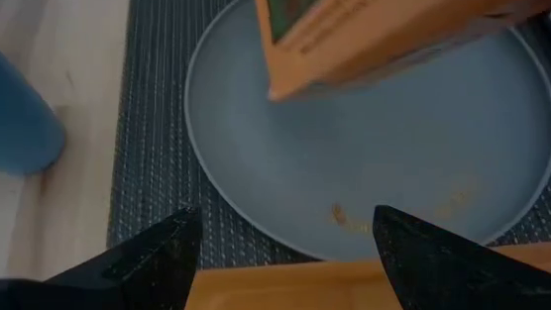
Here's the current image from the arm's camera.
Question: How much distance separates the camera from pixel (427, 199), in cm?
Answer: around 22.0 cm

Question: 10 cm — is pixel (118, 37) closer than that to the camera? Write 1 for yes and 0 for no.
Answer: 0

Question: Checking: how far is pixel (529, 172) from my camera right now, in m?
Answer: around 0.220 m

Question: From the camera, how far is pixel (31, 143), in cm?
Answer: around 21.5 cm

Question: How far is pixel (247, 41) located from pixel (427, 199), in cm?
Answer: around 19.1 cm

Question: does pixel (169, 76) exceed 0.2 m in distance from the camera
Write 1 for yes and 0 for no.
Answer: 1

